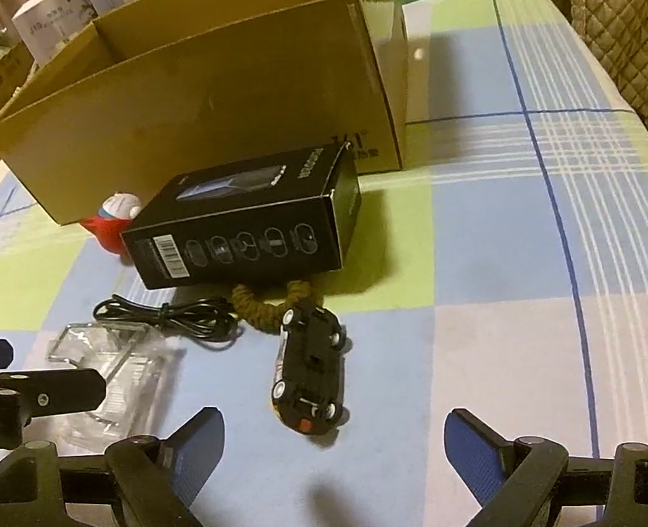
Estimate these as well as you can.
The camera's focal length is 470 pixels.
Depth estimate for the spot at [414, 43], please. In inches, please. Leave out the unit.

17.4

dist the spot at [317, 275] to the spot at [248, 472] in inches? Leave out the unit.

4.6

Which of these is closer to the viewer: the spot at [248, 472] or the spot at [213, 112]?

spot at [248, 472]

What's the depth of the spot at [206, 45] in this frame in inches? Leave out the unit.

10.0

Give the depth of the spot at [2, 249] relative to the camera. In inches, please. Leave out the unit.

17.0

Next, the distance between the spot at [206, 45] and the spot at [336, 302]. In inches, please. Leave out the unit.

6.6

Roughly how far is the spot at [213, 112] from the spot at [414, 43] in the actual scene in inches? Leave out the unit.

9.9

